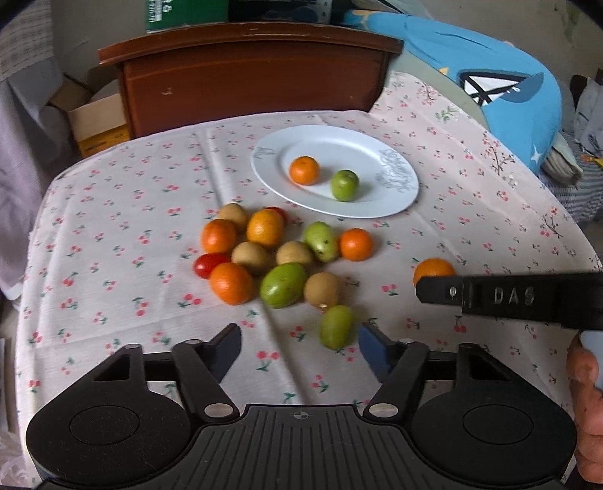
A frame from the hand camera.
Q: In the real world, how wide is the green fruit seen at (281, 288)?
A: 3.6 cm
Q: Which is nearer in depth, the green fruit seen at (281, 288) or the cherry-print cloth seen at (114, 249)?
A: The green fruit
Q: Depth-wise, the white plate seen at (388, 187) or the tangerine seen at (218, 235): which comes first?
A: The tangerine
